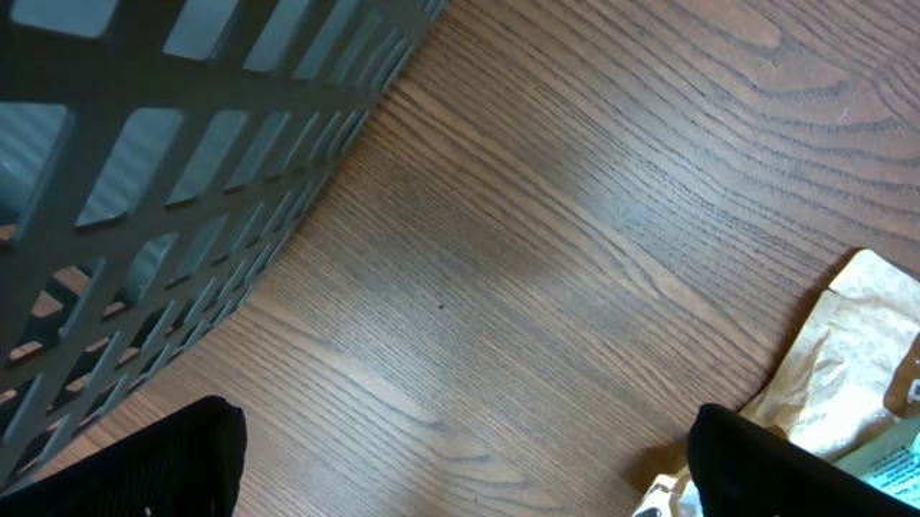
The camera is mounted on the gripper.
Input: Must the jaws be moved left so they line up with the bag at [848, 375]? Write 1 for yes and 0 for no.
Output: 0
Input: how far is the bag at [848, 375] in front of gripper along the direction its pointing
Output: 13.0 centimeters.
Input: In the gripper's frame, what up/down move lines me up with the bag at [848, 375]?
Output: Down: 9.7 centimeters.
